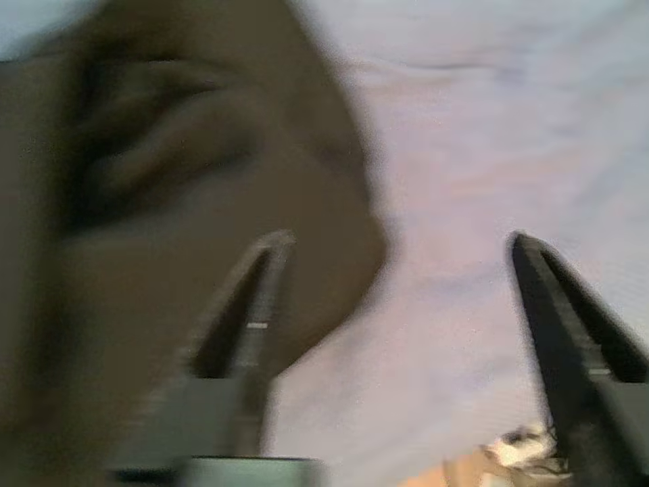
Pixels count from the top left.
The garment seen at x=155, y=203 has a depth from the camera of 26.8 cm.
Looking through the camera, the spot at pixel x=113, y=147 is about 27.1 cm away.
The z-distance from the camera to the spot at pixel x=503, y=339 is 31.9 cm.
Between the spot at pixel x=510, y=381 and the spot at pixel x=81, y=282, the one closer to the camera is the spot at pixel x=81, y=282.
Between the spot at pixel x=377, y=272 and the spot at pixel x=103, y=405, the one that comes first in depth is the spot at pixel x=103, y=405.
